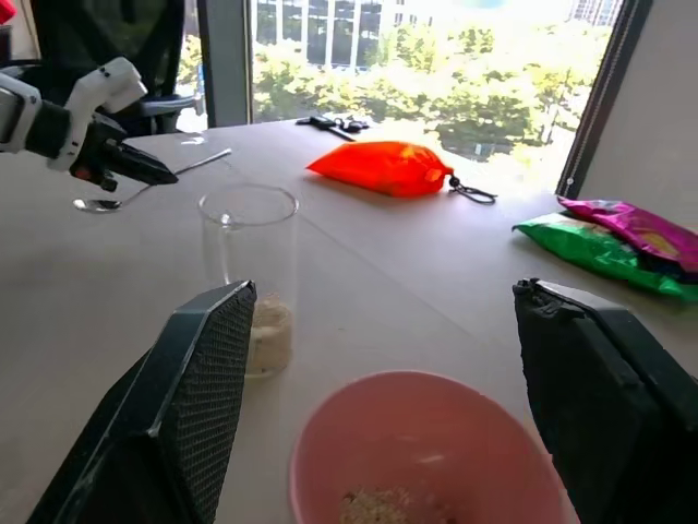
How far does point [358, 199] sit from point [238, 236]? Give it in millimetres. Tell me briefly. approx 336 mm
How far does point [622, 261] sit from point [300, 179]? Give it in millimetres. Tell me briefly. approx 417 mm
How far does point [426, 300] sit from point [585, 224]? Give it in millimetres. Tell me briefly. approx 237 mm
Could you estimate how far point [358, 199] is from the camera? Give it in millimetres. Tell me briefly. Close to 582 mm.
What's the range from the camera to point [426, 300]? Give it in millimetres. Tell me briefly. 400 mm.
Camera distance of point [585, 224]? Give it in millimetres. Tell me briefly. Depth: 494 mm.
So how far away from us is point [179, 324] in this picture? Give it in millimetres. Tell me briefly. I'd estimate 73 mm.
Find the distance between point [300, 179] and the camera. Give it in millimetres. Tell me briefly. Looks like 626 mm.
